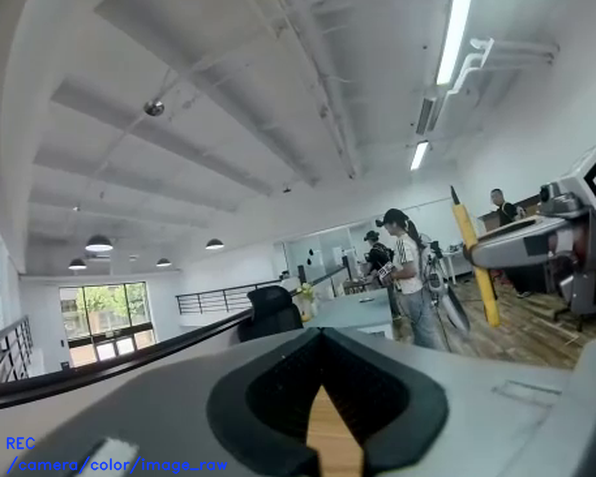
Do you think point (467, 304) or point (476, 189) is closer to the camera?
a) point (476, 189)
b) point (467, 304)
b) point (467, 304)
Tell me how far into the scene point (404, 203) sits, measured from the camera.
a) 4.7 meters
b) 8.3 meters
a) 4.7 meters
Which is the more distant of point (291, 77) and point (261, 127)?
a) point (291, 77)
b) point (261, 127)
b) point (261, 127)
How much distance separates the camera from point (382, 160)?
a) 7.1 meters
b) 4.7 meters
b) 4.7 meters
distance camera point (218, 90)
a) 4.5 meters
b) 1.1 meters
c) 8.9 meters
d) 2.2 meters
d) 2.2 meters
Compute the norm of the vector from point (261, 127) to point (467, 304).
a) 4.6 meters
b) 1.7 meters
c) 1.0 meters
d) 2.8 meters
a) 4.6 meters
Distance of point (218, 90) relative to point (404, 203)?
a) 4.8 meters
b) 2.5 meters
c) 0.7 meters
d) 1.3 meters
a) 4.8 meters
